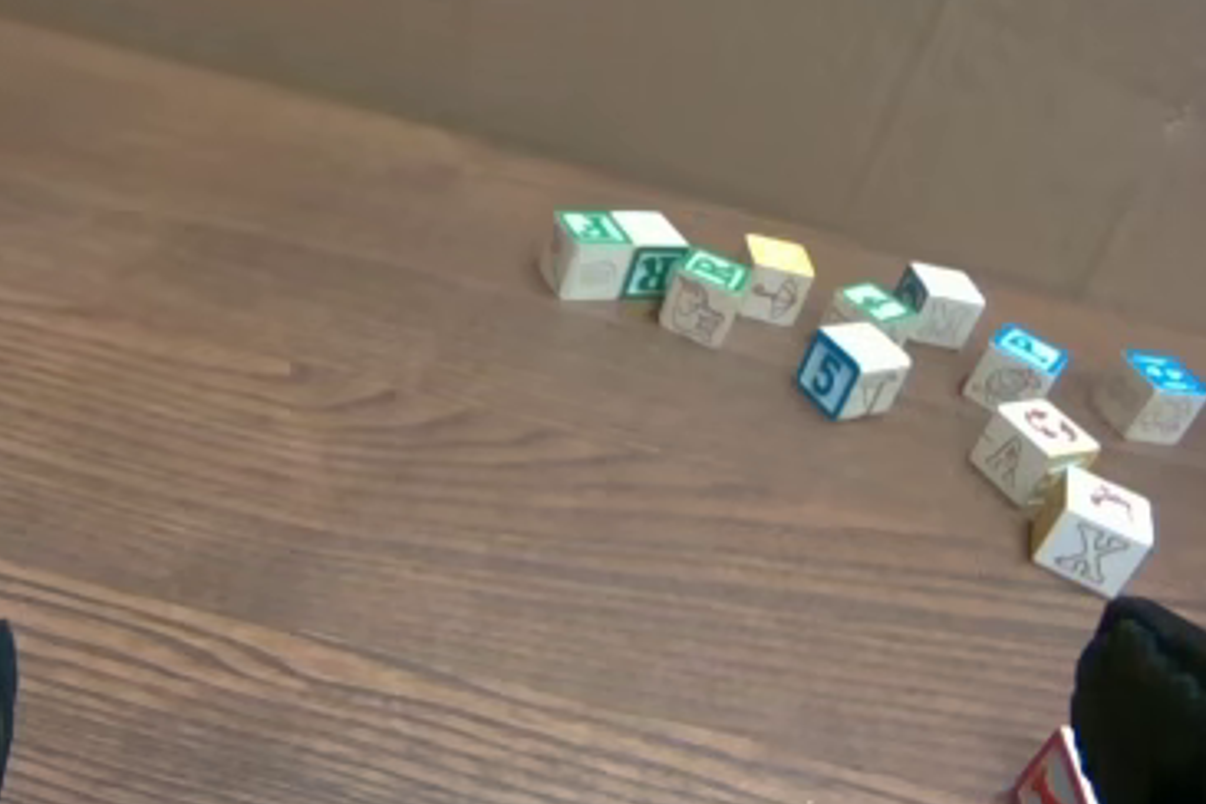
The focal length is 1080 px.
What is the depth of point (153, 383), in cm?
37.5
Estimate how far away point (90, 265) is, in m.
0.428
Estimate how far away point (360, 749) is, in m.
0.273
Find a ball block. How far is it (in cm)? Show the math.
Position in the image: (1148, 397)
Opposite edges: (1122, 434), (1179, 362)
Size in pixels = sqrt((1179 - 1122)**2 + (434 - 362)**2) = 92 px
Physical size ~ 4.3 cm
Distance from the camera = focal length * physical size / size in pixels = 1080 * 4.3 / 92 = 50.5 cm
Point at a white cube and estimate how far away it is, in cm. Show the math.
Position in the image: (1089, 535)
Opposite edges: (1071, 577), (1115, 488)
Size in pixels = sqrt((1115 - 1071)**2 + (577 - 488)**2) = 99 px
Physical size ~ 3.7 cm
Distance from the camera = focal length * physical size / size in pixels = 1080 * 3.7 / 99 = 40.4 cm
